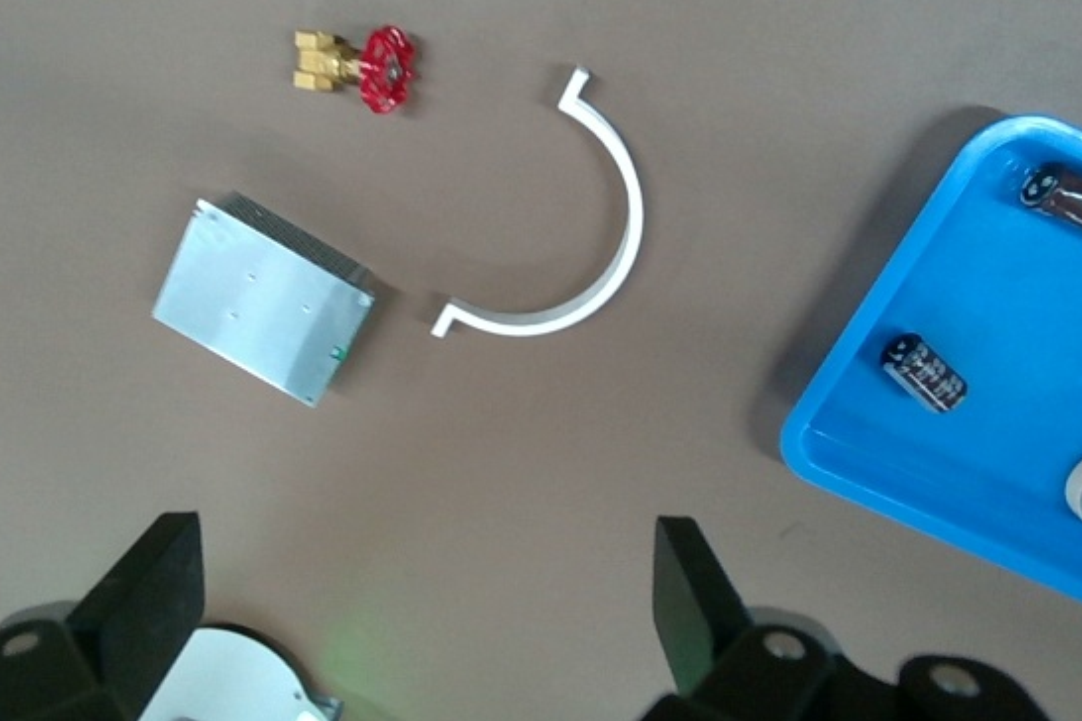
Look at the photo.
Give me the width of the perforated metal box, please.
1. 5.1 inches
2. 3.0 inches
3. 1.8 inches
1
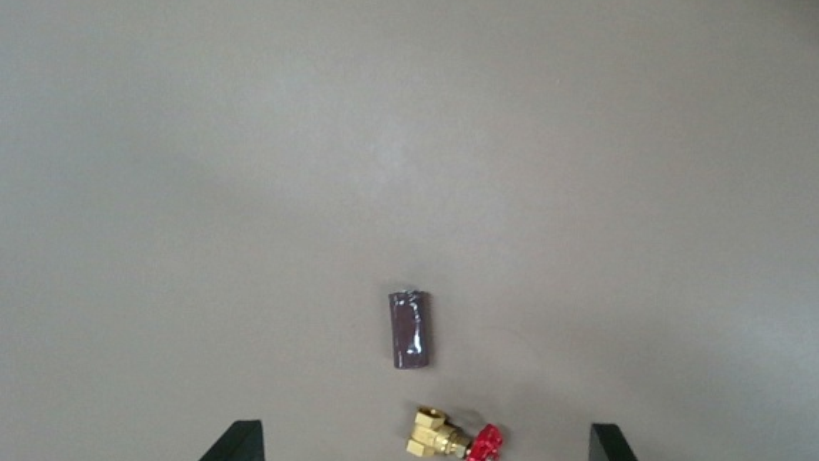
Give me the width of the brown capacitor near (407, 303), please.
1. 1.1 inches
2. 2.0 inches
1
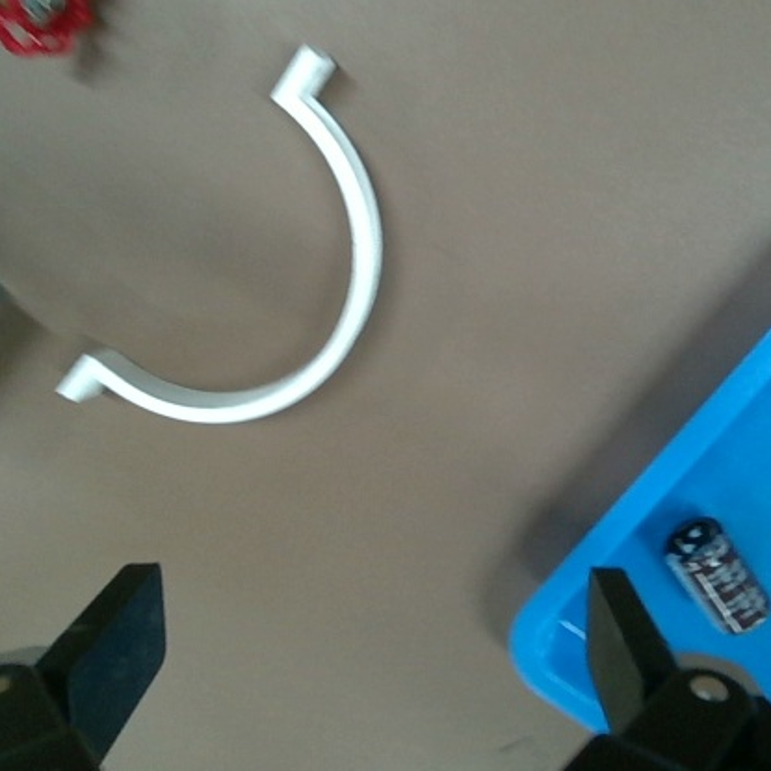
Give me the width of the electrolytic capacitor near (705, 561), please. Give it in inches.
1.1 inches
